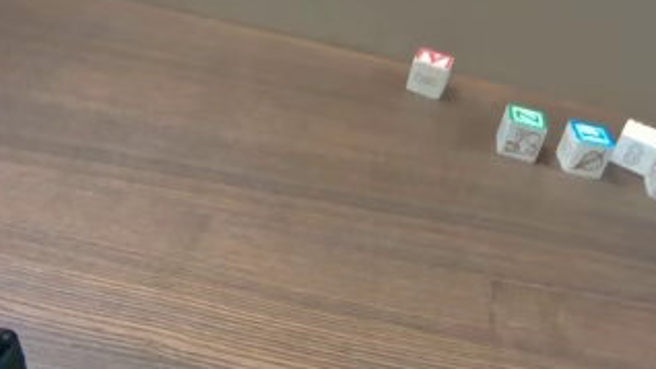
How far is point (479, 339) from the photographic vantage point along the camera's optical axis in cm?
34.6

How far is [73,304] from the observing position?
31.7 cm

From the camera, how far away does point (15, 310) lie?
1.015 feet

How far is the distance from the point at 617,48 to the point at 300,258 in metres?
0.390

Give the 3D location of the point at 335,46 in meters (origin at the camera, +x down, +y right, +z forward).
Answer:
(-0.129, 0.007, 0.616)

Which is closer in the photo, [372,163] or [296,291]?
[296,291]

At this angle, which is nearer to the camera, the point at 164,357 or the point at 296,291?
the point at 164,357

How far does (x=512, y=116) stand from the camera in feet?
1.633

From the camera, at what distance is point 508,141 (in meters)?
0.501

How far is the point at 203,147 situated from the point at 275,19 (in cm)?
21.8

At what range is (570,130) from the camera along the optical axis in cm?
49.9

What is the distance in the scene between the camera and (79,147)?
0.418 m

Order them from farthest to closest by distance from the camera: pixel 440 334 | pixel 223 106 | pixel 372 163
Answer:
pixel 223 106, pixel 372 163, pixel 440 334

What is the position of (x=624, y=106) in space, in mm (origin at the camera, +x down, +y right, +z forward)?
(-75, 282, 620)

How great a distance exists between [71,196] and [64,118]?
85 millimetres

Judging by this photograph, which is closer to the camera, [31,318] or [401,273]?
[31,318]

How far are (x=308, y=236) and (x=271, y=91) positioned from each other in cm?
17.4

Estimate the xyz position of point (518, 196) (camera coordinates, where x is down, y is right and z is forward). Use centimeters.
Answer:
(0.8, 13.4, 46.4)

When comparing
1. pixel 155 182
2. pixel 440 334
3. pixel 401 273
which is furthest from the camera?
pixel 155 182

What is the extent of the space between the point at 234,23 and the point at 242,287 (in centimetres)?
34.2

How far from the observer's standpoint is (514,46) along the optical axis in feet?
1.970

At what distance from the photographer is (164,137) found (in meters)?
0.445

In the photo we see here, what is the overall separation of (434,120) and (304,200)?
16.8cm
